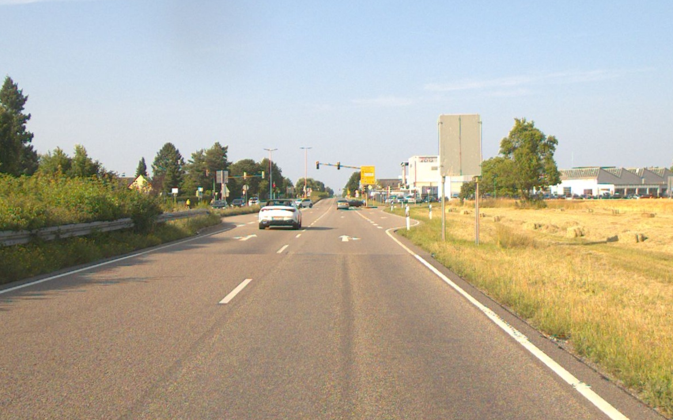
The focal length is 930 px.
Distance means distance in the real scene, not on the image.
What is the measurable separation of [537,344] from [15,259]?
10964 millimetres

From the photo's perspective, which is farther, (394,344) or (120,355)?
(394,344)

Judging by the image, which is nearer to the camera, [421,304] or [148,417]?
[148,417]

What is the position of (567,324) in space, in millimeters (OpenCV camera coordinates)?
(2806, 1320, 11236)

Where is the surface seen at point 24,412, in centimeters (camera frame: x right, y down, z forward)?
(-219, 136, 663)

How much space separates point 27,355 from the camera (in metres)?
8.96

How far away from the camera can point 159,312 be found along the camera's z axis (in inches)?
483

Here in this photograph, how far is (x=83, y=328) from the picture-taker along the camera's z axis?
1078 centimetres

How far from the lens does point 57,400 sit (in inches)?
278

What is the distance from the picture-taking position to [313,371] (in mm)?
8227

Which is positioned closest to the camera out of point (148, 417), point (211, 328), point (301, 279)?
point (148, 417)

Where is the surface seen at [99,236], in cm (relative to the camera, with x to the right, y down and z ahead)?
(-616, 65, 2443)

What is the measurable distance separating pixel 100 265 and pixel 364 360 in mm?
12784

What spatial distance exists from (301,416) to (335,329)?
4270 mm

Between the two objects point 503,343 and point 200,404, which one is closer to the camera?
point 200,404

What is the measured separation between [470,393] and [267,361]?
2186 mm

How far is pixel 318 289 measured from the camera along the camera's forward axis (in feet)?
50.6

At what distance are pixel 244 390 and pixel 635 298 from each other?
921 cm

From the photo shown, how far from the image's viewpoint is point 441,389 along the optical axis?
7494mm

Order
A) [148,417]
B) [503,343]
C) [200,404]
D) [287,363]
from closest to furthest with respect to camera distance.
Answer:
1. [148,417]
2. [200,404]
3. [287,363]
4. [503,343]

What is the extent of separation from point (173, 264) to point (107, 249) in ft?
11.1

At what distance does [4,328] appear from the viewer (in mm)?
10749

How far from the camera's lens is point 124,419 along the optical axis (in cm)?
640
